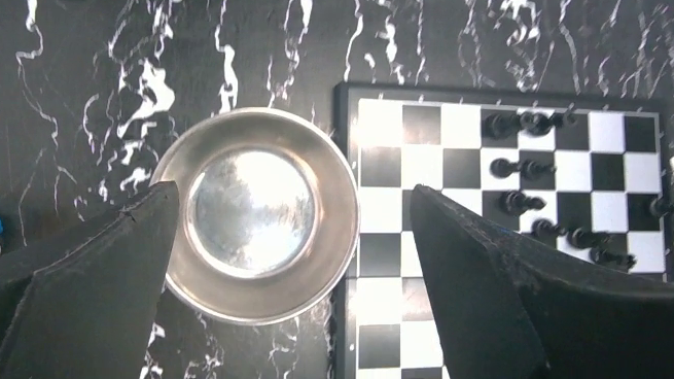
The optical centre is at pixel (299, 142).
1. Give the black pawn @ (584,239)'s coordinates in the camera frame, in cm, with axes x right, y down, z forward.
(21.9, 7.5, 33.9)
